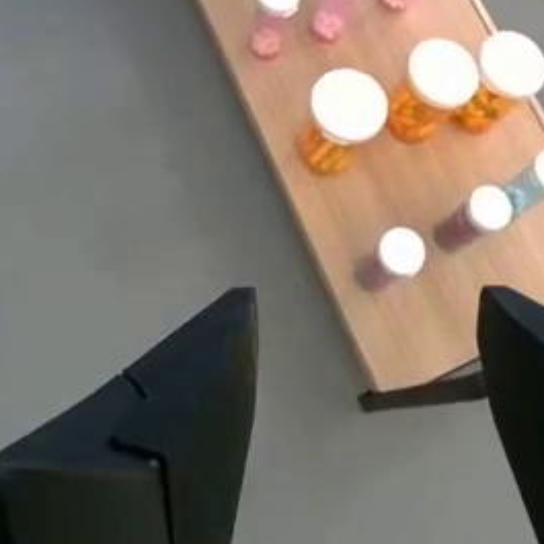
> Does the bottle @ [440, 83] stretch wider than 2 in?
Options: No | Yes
No
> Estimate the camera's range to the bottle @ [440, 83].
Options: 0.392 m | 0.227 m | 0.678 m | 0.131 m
0.392 m
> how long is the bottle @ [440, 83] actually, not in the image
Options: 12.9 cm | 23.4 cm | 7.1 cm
7.1 cm
